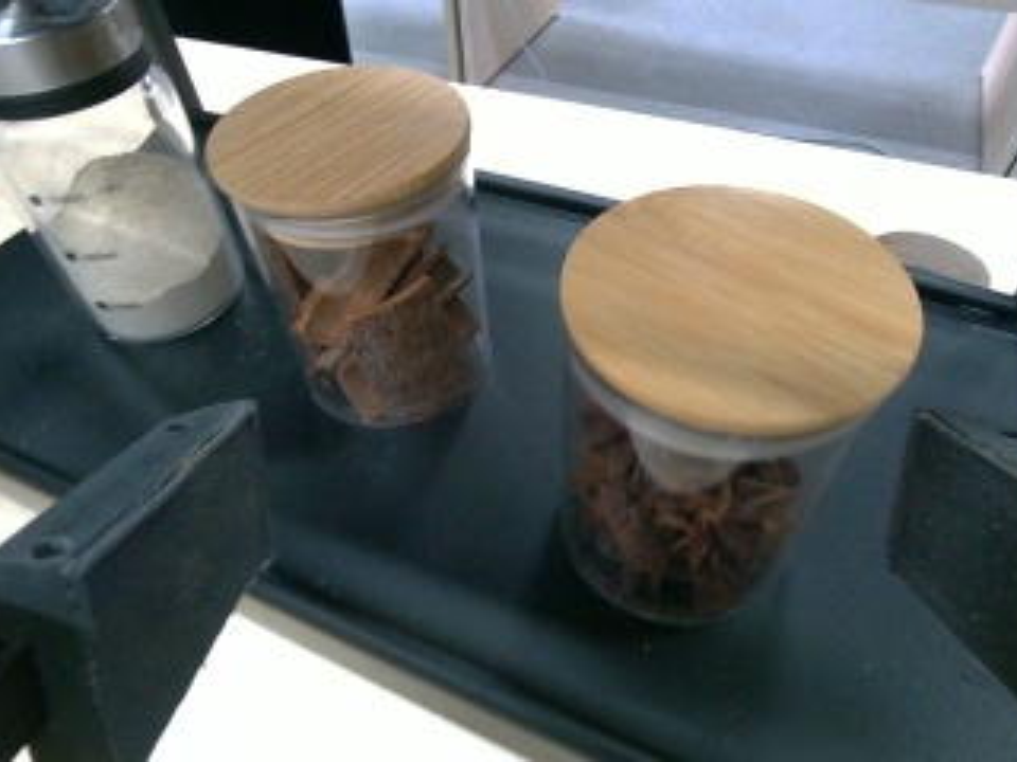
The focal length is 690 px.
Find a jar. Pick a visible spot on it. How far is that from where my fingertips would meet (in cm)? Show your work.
Where the fingertips would meet: at (565, 421), depth ≈ 11.2 cm
Jar: at (742, 315), depth ≈ 13.0 cm
Forward = object depth − fingertip depth = 13.0 − 11.2 = 1.8 cm
Right of the fingertips ≈ 3.5 cm
Down from the fingertips ≈ -1.9 cm
Total distance = √(forward² + right² + down²) = √(1.8² + 3.5² + (-1.9)²) = 4.4 cm
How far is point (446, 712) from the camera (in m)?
0.17
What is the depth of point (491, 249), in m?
0.28
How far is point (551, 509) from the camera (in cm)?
20.2
